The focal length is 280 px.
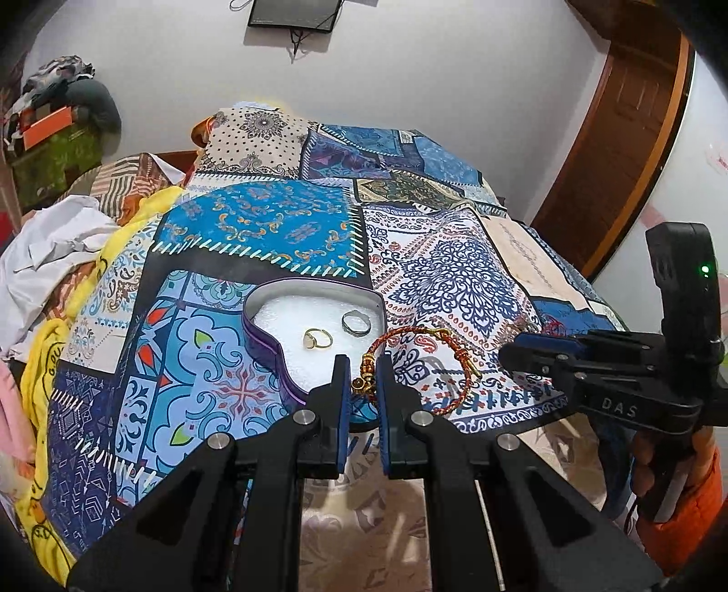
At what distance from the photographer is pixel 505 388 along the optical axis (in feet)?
0.513

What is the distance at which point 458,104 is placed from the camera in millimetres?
1319

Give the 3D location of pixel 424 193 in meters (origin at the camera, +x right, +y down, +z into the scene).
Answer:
(0.116, -0.196, 0.516)

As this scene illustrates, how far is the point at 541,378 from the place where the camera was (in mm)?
164

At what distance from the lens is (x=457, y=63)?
43.85 inches

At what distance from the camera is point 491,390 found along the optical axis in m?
0.153

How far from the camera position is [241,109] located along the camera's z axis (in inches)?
19.54

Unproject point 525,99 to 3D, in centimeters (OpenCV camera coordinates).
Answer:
(107.7, -129.9, 130.4)

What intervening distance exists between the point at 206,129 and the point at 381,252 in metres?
0.549

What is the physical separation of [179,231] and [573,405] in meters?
0.342

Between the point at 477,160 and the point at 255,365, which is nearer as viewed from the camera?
the point at 255,365

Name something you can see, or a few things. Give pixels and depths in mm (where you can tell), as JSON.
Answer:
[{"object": "gold ring", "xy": [317, 339]}, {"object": "silver ring", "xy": [356, 322]}, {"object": "bedspread", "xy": [254, 227], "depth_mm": 270}, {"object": "red-gold bracelet", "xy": [421, 364]}]

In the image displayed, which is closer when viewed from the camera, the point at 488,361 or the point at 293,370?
the point at 293,370

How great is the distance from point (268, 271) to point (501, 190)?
2131 millimetres

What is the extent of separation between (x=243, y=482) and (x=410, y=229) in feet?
1.096

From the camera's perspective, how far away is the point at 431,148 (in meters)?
0.773

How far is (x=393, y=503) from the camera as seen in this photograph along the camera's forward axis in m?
0.111

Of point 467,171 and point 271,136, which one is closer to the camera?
point 271,136
